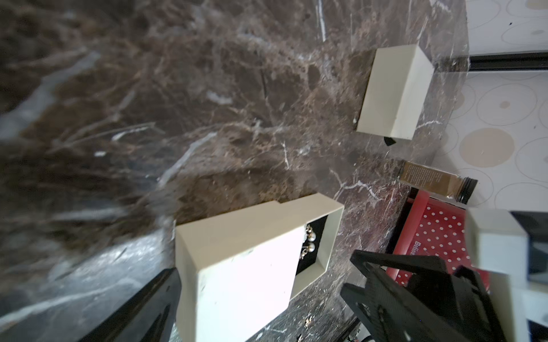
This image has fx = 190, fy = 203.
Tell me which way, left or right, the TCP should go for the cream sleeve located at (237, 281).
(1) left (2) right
1
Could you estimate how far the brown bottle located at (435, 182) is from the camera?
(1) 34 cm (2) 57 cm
1
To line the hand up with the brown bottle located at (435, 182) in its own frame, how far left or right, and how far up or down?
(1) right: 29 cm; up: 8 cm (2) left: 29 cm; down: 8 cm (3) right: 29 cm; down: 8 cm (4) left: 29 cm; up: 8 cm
3
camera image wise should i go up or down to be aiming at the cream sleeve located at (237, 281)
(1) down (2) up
1
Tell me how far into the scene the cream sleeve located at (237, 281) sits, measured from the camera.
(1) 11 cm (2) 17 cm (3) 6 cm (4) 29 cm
1
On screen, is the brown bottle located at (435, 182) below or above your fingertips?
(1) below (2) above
2
